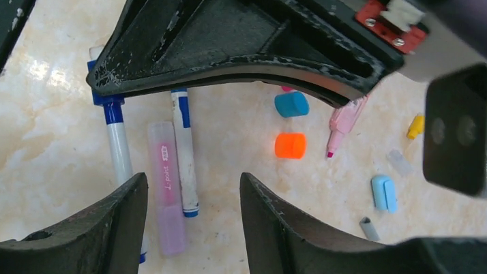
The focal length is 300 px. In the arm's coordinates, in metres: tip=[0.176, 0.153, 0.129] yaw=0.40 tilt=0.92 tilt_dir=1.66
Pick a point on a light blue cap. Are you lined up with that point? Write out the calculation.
Light blue cap: at (292, 106)
Where the gripper would land if it went straight down: (143, 162)
Error right in the picture ≈ 0.143 m
Error up in the picture ≈ 0.053 m
Picture right, in the arm's axes = (cos(yaw), sin(yaw)) = (cos(0.40), sin(0.40)) = (0.921, 0.389)
Picture up, in the arm's axes = (-sin(yaw), cos(yaw)) = (-0.389, 0.921)
Move = error right × picture right + error up × picture up = 0.143 × (0.921, 0.389) + 0.053 × (-0.389, 0.921) = (0.111, 0.104) m
Goal = tip + move = (0.176, 0.153) + (0.111, 0.104) = (0.287, 0.257) m
Distance to move = √(0.111² + 0.104²) = 0.152 m
Lined up (within 0.02 m)? 0.152 ≥ 0.02, so no
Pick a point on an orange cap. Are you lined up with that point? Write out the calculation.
Orange cap: at (290, 142)
Where the gripper would land if it went straight down: (143, 162)
Error right in the picture ≈ 0.141 m
Error up in the picture ≈ 0.018 m
Picture right, in the arm's axes = (cos(yaw), sin(yaw)) = (cos(0.40), sin(0.40)) = (0.921, 0.389)
Picture up, in the arm's axes = (-sin(yaw), cos(yaw)) = (-0.389, 0.921)
Move = error right × picture right + error up × picture up = 0.141 × (0.921, 0.389) + 0.018 × (-0.389, 0.921) = (0.123, 0.071) m
Goal = tip + move = (0.176, 0.153) + (0.123, 0.071) = (0.299, 0.224) m
Distance to move = √(0.123² + 0.071²) = 0.142 m
Lined up (within 0.02 m)? 0.142 ≥ 0.02, so no
